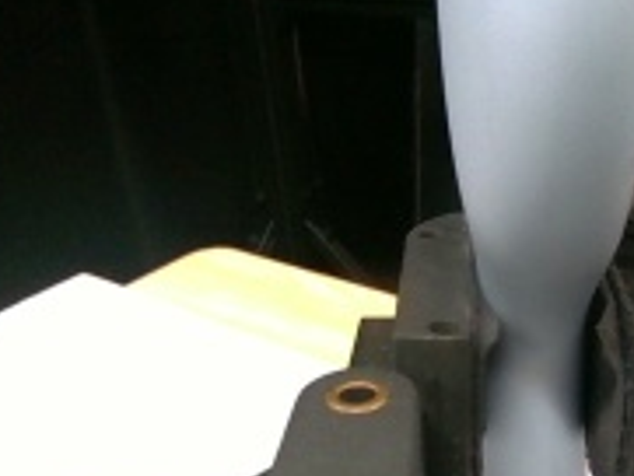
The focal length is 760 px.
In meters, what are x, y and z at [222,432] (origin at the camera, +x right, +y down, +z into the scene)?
(-0.040, 0.086, 0.346)

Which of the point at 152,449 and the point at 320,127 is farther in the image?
the point at 320,127

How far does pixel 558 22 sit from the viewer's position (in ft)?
0.224

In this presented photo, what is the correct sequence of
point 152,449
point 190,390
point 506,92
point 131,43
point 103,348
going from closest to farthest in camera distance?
point 506,92, point 152,449, point 190,390, point 103,348, point 131,43

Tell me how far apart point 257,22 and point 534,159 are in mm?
1290

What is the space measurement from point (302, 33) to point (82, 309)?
95.8 cm

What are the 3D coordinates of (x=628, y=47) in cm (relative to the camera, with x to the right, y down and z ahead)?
(3.0, -1.8, 6.9)

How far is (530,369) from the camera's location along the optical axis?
88 mm

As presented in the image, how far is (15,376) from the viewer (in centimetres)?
41.2

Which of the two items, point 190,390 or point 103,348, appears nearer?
point 190,390

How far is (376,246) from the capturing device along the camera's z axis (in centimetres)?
144.4

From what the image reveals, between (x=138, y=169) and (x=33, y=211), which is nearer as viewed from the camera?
(x=33, y=211)

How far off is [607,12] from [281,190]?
4.492 ft

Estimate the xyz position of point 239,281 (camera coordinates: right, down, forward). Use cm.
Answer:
(-4.8, 2.9, 51.7)

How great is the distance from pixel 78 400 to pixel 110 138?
96.9 centimetres

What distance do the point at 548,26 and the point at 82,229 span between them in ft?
4.257

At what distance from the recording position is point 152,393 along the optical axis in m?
0.382

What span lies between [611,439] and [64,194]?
1.263 meters

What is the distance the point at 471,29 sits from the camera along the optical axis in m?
0.074

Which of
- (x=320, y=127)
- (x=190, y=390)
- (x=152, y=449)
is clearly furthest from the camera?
(x=320, y=127)

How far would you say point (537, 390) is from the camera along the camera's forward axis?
8.8 cm

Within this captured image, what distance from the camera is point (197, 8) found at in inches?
53.02

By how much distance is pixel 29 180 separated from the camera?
4.014 feet
